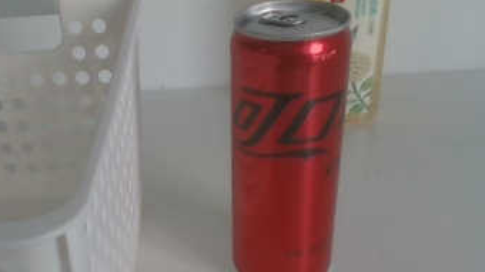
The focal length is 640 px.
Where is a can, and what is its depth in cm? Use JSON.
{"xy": [291, 33], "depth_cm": 28.4}
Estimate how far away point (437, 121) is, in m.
0.54
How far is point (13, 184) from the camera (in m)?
0.47
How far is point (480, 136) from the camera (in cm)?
50.8
